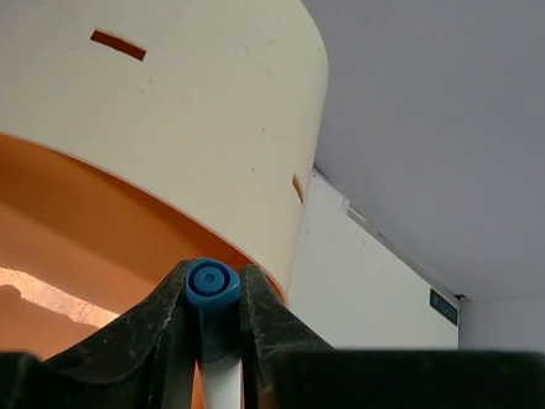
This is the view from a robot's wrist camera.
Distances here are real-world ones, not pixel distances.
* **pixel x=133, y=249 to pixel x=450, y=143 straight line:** 46.3 centimetres
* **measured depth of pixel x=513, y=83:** 50.4 centimetres
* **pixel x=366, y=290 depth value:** 71.9 centimetres
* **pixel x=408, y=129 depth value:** 59.3 centimetres
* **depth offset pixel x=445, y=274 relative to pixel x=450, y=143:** 31.2 centimetres
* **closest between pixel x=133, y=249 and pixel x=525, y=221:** Pixel x=133, y=249
